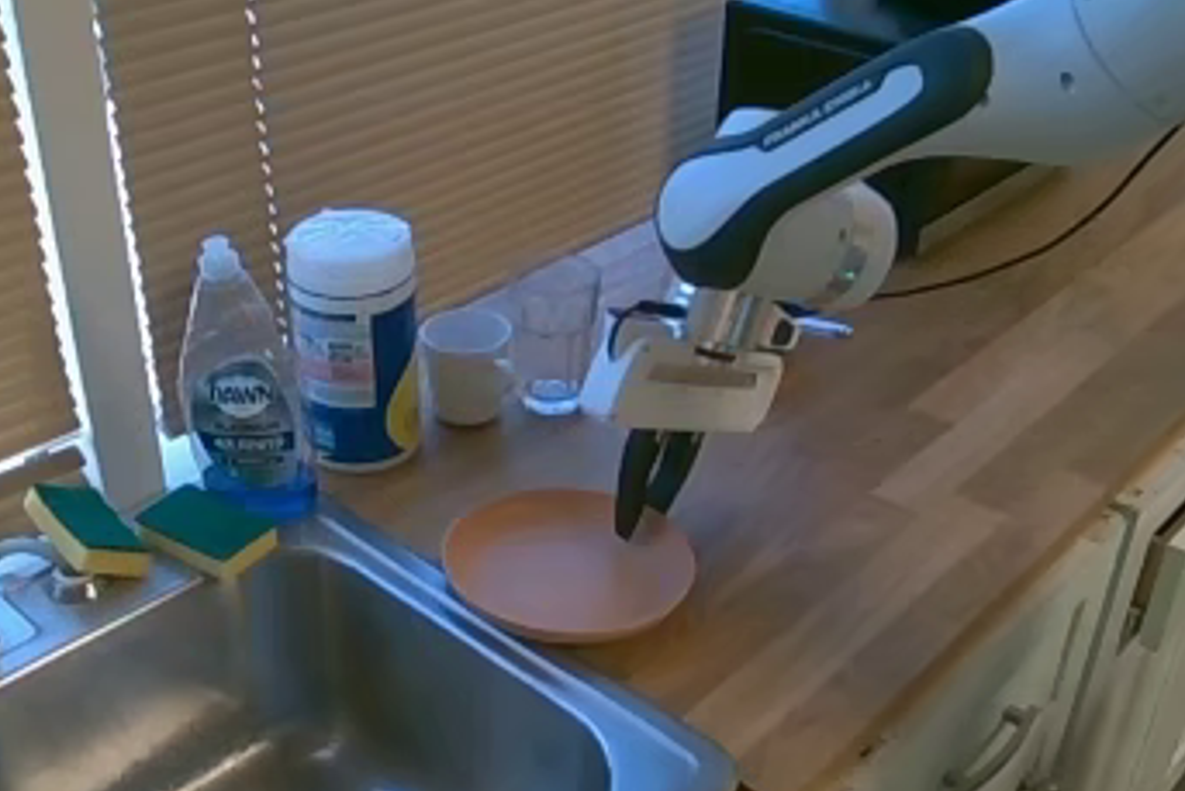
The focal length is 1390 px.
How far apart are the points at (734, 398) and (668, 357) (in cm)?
10.2
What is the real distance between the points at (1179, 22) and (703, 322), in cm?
39.7
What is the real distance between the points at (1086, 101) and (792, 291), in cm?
23.6
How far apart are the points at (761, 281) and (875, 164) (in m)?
0.124
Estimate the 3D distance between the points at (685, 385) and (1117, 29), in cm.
41.6
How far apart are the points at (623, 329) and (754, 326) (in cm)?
10.9
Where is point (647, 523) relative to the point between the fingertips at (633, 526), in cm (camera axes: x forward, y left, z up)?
0.5, -1.2, 0.2
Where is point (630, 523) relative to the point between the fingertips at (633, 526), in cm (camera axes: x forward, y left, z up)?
-2.2, 0.5, 0.5
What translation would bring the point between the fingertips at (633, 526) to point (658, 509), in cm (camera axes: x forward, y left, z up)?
-0.2, -1.9, 1.4
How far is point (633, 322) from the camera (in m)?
1.022
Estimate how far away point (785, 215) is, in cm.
88.5
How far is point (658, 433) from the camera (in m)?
1.078
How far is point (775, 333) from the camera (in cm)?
108.8
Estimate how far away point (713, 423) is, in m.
1.108
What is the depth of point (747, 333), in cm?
104.9
